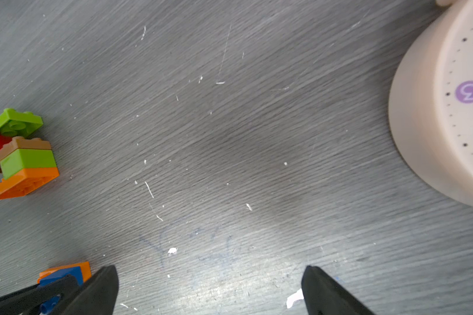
With focus locked on the orange oblong brick located at (30, 178), does the cream toy clock sit behind the focus or in front of the focus?
in front of the focus
Suppose a cable pulls the cream toy clock and the orange oblong brick located at (30, 178) toward the lens at the same speed. Does the orange oblong brick located at (30, 178) arrive first?
no
After a horizontal flip of the picture, which one should I tell a viewer is the rightmost, the orange oblong brick located at (30, 178) or the cream toy clock?
the orange oblong brick
If the cream toy clock were shoved straight toward the orange oblong brick located at (30, 178), which way would it slide in the camera's view, left or right?
left
Which of the cream toy clock or the orange oblong brick located at (30, 178) sits with a smaller gap to the image's upper border?
the cream toy clock
